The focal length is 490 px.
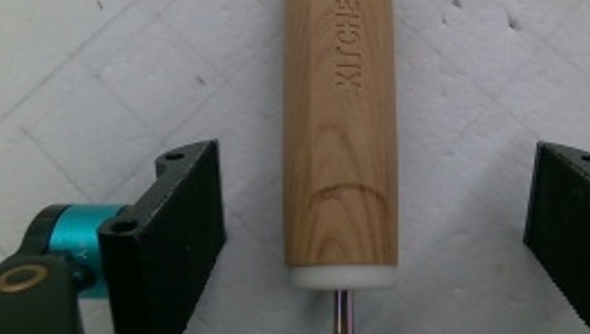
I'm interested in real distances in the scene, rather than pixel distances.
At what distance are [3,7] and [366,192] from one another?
0.323 ft

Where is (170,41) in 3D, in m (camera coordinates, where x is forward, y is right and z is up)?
(0.116, -0.029, 0.030)

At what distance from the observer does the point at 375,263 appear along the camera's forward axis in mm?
86

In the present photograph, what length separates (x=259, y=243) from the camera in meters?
0.106

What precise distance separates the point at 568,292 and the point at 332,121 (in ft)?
0.166

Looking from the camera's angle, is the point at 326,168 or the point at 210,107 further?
the point at 210,107

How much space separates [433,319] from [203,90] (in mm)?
72

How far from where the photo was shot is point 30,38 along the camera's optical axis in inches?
4.62

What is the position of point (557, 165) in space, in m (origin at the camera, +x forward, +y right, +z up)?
(0.080, 0.045, 0.000)

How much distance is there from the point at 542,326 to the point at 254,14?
0.095 meters

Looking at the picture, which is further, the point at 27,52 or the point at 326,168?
the point at 27,52

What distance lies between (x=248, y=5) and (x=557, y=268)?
3.45 inches

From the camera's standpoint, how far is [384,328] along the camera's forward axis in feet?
0.332

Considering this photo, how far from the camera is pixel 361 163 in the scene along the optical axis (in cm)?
8.8

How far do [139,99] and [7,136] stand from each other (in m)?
0.030

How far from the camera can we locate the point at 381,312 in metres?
0.102

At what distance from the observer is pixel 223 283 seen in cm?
10.5

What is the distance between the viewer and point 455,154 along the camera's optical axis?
0.107 meters

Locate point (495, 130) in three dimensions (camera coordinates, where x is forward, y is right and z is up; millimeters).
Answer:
(108, 46, 8)

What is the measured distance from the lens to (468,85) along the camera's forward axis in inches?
4.33

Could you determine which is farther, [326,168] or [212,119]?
[212,119]
